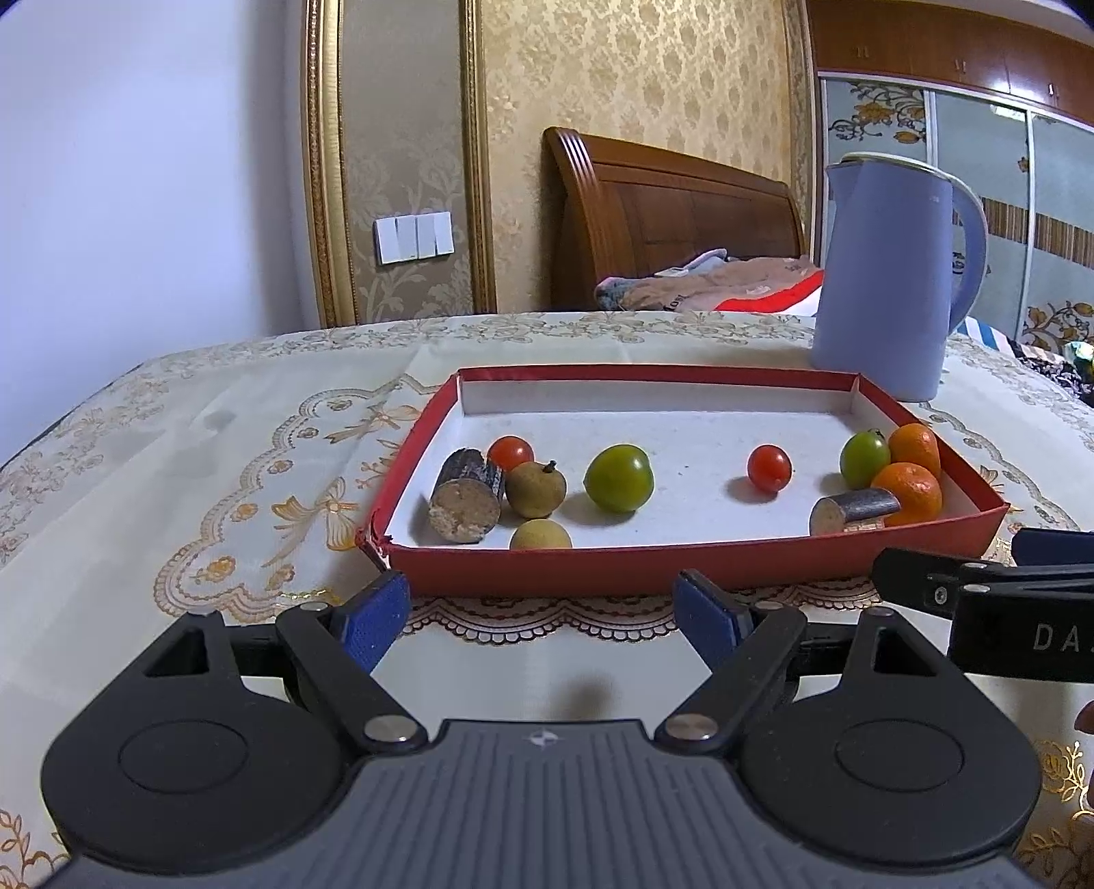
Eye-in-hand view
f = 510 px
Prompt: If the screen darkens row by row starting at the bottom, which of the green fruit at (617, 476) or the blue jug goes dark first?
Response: the green fruit

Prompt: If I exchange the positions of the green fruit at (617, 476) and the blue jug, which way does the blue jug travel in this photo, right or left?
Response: left

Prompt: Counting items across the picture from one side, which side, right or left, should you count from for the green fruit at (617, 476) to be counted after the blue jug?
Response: right

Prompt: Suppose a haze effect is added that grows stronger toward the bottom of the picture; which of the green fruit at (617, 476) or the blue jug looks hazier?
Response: the green fruit

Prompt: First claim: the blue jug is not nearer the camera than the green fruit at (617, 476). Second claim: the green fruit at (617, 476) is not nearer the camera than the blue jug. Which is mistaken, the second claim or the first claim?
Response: the second claim

